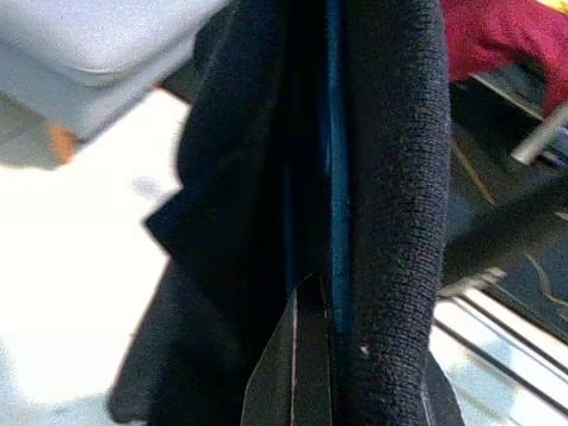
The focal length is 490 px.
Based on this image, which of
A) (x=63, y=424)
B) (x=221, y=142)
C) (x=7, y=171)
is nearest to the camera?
(x=221, y=142)

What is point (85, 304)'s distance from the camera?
866 millimetres

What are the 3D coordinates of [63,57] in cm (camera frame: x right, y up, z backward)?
(-36.4, 25.7, -83.1)

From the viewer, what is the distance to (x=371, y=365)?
0.210 ft

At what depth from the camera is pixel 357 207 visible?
0.249 feet

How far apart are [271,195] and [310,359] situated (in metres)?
0.078

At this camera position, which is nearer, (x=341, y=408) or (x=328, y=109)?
(x=341, y=408)

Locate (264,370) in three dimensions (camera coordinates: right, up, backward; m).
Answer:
(-0.003, -0.025, -0.078)

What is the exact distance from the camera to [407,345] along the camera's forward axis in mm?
64

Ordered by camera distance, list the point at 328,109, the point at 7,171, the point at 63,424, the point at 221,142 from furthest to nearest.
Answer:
1. the point at 7,171
2. the point at 63,424
3. the point at 221,142
4. the point at 328,109

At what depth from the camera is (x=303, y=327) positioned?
0.079 metres

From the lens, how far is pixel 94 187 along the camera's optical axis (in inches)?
40.66

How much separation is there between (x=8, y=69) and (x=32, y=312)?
0.422 metres

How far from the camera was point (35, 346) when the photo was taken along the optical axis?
791 millimetres

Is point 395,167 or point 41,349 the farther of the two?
point 41,349

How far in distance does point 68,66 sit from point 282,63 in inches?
32.54

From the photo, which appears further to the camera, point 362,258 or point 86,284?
point 86,284

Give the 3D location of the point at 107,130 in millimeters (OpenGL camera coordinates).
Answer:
(-405, 190, -1151)

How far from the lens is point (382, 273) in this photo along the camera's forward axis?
0.067 meters

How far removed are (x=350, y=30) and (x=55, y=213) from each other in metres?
0.981

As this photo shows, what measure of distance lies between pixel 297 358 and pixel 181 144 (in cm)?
9.0

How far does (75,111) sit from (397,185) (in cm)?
93.4

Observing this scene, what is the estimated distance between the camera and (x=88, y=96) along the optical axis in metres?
0.877
